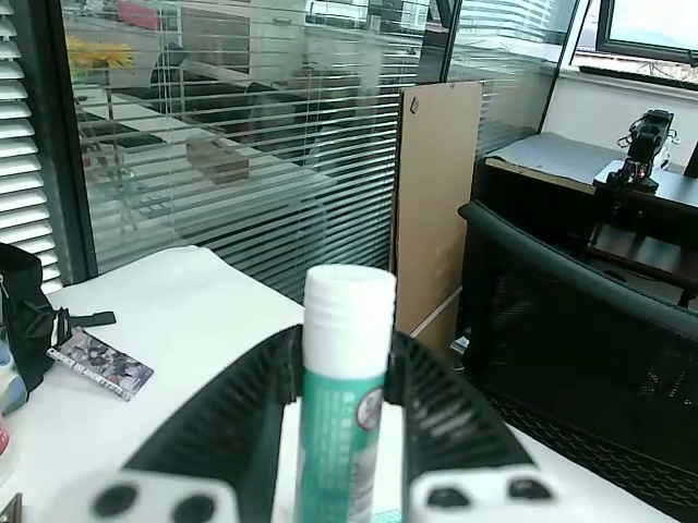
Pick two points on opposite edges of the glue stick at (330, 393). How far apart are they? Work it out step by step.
Physical size ≈ 2.1 cm
Edge pixels: (302, 392), (382, 397)
Size in the image = √((382 − 302)² + (397 − 392)²) = 80 px
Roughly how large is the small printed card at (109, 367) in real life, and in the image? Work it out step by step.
Physical size ≈ 9.6 cm
Edge pixels: (64, 342), (142, 386)
Size in the image = √((142 − 64)² + (386 − 342)²) = 90 px
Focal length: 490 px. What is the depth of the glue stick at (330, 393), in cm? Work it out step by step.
Distance = focal length × physical size ÷ size in the image = 490 × 2.1 ÷ 80 = 12.9 cm
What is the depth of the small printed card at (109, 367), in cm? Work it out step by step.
Distance = focal length × physical size ÷ size in the image = 490 × 9.6 ÷ 90 = 52.3 cm
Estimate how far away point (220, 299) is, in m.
0.75
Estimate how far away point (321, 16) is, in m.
0.96
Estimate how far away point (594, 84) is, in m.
1.94
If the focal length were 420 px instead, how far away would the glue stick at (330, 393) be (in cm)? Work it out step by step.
Distance = focal length × physical size ÷ size in the image = 420 × 2.1 ÷ 80 = 11.0 cm
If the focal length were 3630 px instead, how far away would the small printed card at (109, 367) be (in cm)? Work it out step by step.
Distance = focal length × physical size ÷ size in the image = 3630 × 9.6 ÷ 90 = 387.2 cm
